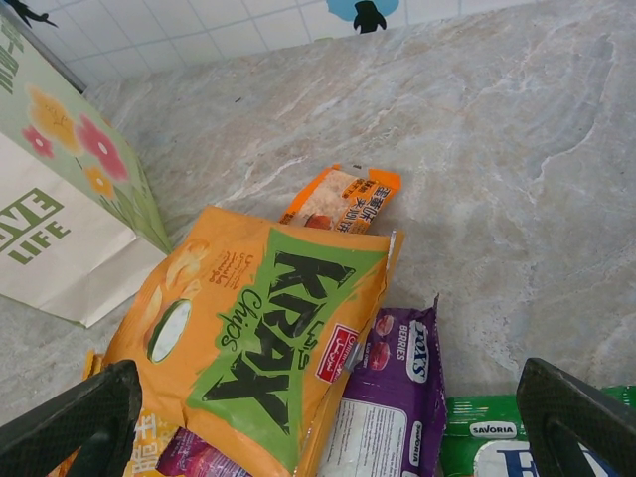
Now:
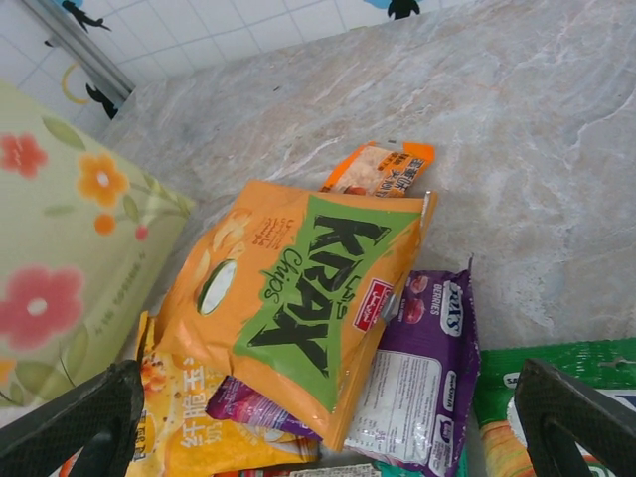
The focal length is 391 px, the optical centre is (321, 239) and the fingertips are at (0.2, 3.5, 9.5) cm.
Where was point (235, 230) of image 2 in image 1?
[190, 264]
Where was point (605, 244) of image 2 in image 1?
[568, 284]
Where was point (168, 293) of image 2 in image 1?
[116, 332]
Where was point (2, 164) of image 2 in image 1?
out of view
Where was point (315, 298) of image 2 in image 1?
[276, 345]
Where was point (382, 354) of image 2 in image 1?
[346, 403]
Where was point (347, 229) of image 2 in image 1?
[309, 268]
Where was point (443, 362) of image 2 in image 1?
[409, 412]
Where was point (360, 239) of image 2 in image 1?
[323, 281]
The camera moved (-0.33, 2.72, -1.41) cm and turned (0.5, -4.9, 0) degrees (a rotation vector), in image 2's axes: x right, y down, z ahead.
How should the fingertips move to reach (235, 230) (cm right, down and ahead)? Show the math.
Match in image 1: (190, 264)
Lens distortion: small
Corrected for the turn = (190, 264) rotated by (-0.5, 4.9, 0) degrees = (226, 267)
Shift in y = 267 - 230 = 37 px
Pixels from centre = 267 - 239 = 28 px
Depth = (focal length * move down - pixels from centre * move ahead) / shift = (391 * 2.72 - 28 * (-1.41)) / 37 = (1063.52 - (-39.48)) / 37 = 1103 / 37 = 29.8 cm
Right of the camera = (x - centre x) * depth / focal length = (235 - 321) * 29.8 / 391 = -6.6 cm
Down from the camera = (y - centre y) * depth / focal length = (230 - 239) * 29.8 / 391 = -0.7 cm
From the fingertips = (right, down, depth) - fingertips = (-6.6, -0.7, 29.8) - (0.2, 3.5, 9.5) = (-6.8, -4.2, 20.3) cm
Is that point where the fingertips would close? no
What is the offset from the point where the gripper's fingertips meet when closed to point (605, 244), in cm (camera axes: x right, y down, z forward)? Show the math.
Match in image 1: (568, 284)
Lens distortion: small
Corrected for the turn = (568, 284) rotated by (-0.5, 4.9, 0) degrees = (618, 290)
Shift in y = 290 - 244 = 46 px
Pixels from centre = 290 - 239 = 51 px
Depth = (focal length * move down - pixels from centre * move ahead) / shift = (391 * 2.72 - 51 * (-1.41)) / 46 = (1063.52 - (-71.91)) / 46 = 1135.43 / 46 = 24.7 cm
Right of the camera ~ 18.3 cm
Down from the camera ~ 0.4 cm
From the fingertips = (right, down, depth) - fingertips = (18.3, 0.4, 24.7) - (0.2, 3.5, 9.5) = (18.1, -3.1, 15.2) cm
Is that point where the fingertips would close? no
